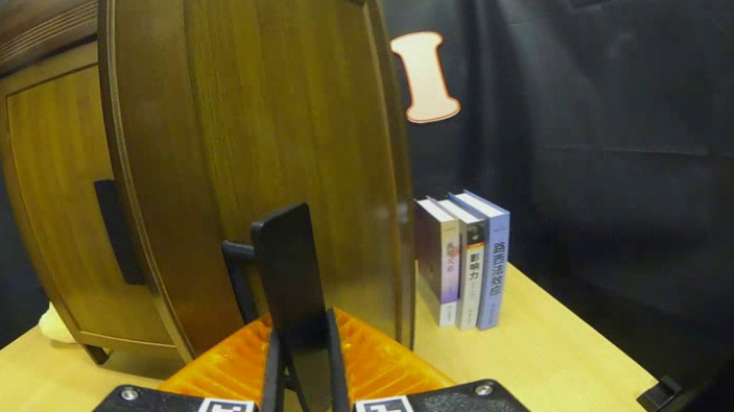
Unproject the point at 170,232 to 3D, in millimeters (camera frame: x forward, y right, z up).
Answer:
(125, -82, -15)

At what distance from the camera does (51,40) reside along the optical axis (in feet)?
0.736

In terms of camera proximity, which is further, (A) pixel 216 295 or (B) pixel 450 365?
(B) pixel 450 365

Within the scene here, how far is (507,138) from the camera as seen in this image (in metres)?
0.915

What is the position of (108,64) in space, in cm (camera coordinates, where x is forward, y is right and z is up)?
(8.7, -9.6, 5.8)

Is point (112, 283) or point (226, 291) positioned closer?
point (226, 291)

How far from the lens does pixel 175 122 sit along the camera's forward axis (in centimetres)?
12.2

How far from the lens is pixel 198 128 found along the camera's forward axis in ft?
0.441

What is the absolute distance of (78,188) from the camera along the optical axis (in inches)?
11.62

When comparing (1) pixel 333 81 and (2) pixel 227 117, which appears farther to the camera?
(1) pixel 333 81

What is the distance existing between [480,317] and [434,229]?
20.3cm

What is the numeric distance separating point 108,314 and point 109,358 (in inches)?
8.63

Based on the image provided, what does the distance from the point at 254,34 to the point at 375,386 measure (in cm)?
19.9

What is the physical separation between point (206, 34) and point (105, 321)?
488 millimetres

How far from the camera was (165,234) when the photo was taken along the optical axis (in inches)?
4.81

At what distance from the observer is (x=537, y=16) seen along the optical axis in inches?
25.72

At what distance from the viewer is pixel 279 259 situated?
0.122 m
